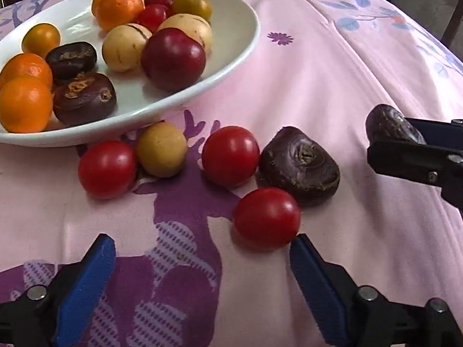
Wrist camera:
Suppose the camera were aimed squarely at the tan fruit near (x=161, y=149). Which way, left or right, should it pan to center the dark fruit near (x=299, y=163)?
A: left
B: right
B
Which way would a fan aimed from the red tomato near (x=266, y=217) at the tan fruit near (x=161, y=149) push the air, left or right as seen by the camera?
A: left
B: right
A
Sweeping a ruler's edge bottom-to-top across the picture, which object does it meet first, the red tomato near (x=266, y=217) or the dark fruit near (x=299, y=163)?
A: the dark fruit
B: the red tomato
B
